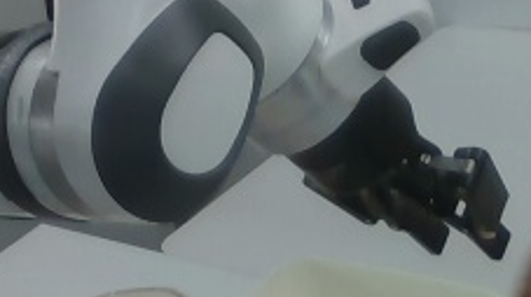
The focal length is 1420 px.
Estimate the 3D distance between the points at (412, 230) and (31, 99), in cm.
31.0
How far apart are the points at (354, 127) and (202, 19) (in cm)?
13.8
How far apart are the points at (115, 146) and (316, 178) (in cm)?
18.8
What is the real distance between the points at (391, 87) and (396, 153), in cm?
3.8
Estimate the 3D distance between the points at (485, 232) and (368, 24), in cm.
18.5
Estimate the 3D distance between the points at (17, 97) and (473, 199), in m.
0.27
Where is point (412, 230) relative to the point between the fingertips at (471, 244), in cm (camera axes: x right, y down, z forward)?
-3.9, -0.9, -0.9
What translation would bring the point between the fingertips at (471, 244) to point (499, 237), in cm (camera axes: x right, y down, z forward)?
1.6, -0.3, -3.8
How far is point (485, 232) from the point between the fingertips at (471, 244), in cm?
4.6
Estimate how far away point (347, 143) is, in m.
0.80
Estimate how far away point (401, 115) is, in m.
0.82
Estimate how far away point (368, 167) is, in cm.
81.3
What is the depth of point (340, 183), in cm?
82.3
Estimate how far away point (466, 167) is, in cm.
82.6
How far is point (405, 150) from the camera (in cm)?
82.3
